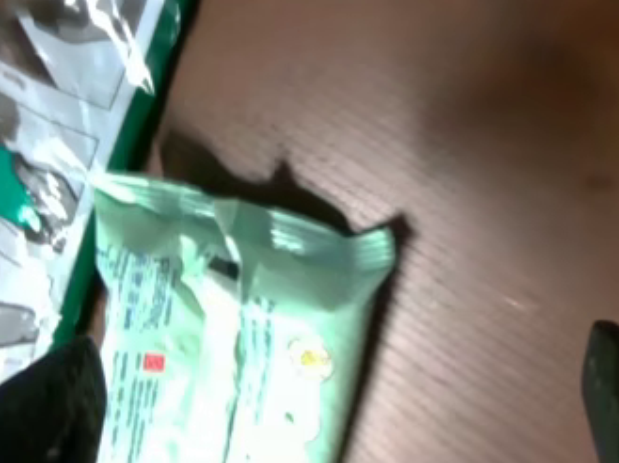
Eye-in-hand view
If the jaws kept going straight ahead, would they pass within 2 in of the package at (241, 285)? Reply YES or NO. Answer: YES
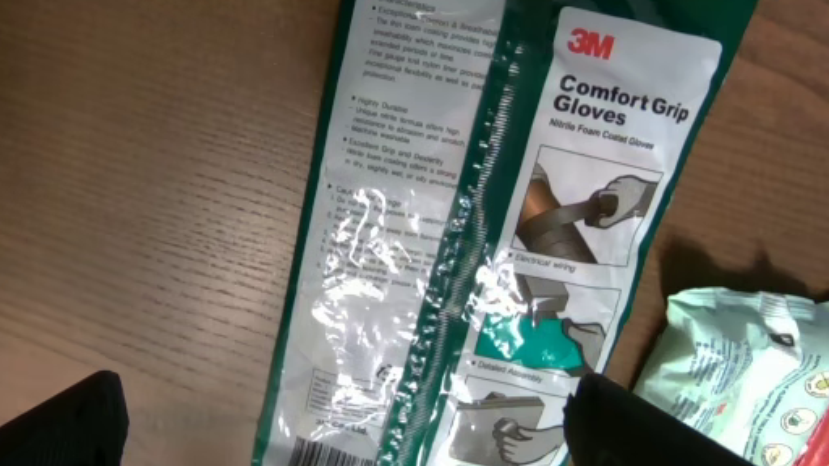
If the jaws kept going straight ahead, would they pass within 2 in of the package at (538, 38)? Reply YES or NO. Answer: NO
